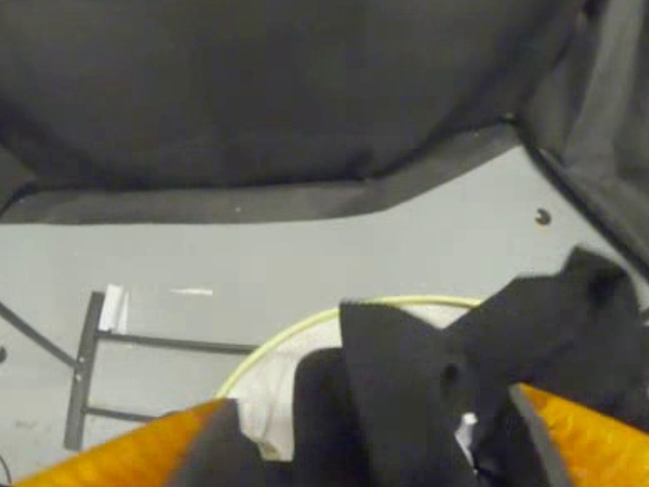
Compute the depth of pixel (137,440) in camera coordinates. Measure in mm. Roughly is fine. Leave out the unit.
111
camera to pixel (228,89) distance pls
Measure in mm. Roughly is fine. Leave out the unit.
879
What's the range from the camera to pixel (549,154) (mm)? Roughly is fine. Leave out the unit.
1104
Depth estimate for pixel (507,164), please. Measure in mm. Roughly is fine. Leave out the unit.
1168
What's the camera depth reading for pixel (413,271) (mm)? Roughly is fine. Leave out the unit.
1029
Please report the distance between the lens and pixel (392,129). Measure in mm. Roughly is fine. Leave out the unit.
1017
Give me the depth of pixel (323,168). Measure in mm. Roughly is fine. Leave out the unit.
1094
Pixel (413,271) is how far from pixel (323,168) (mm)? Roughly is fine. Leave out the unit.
305
